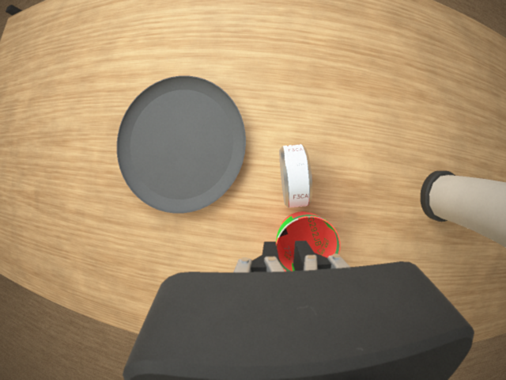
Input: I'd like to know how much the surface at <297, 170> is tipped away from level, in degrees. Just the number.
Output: 11
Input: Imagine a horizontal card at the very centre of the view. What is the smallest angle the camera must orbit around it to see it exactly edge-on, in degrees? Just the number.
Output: 84
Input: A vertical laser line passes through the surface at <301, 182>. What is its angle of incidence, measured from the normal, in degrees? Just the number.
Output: 9
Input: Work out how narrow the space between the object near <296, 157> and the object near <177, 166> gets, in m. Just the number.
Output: 0.051
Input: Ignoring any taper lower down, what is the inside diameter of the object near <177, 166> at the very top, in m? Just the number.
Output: 0.218
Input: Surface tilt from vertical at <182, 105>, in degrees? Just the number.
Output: 90
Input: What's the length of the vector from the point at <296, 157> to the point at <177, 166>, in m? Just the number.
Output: 0.195
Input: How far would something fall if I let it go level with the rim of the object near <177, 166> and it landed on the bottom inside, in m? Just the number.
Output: 0.013
